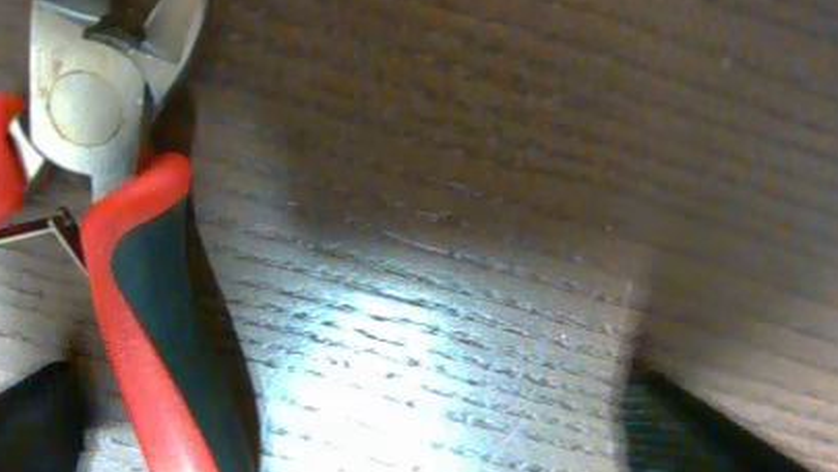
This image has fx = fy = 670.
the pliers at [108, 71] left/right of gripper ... left
